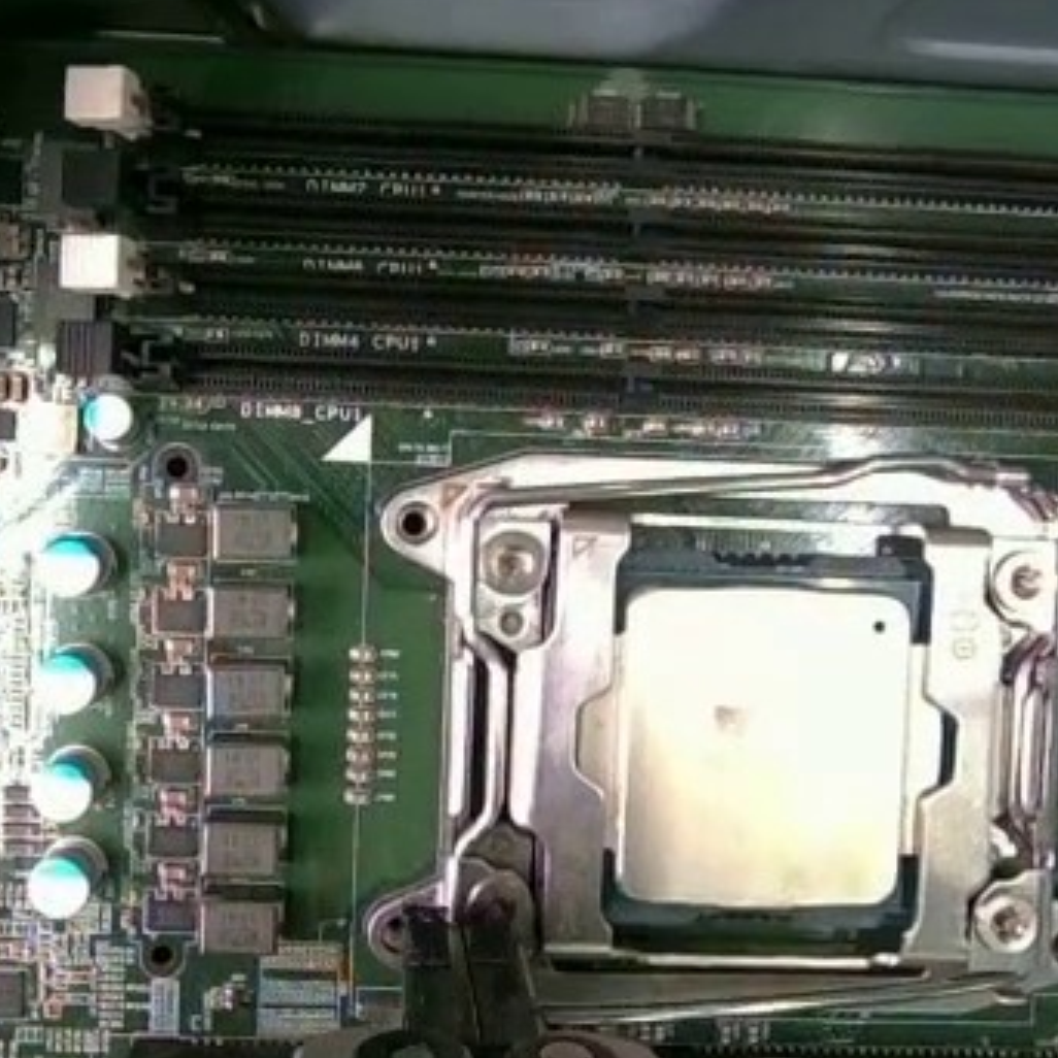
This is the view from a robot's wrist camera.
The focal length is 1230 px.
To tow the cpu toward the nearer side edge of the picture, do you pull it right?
Yes.

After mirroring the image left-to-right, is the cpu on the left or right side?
Left.

